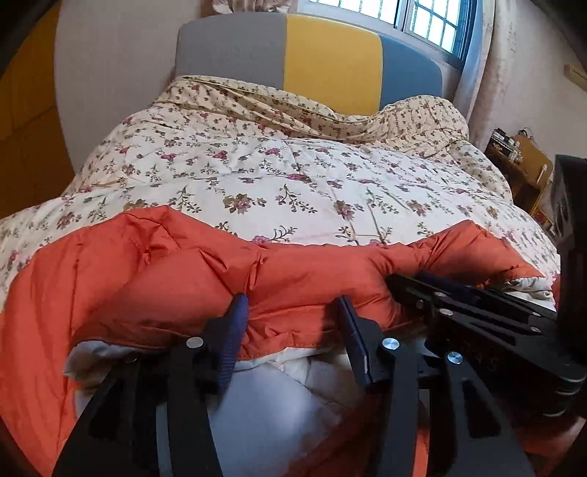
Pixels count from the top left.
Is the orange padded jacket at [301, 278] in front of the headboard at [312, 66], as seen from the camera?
Yes
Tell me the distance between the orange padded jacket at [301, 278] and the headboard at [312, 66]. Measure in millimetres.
775 mm
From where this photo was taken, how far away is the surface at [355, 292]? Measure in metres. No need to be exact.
0.12 m
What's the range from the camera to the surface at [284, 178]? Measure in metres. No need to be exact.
0.23 m
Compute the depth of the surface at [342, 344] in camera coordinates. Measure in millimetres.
117 mm
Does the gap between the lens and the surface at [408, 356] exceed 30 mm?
Yes
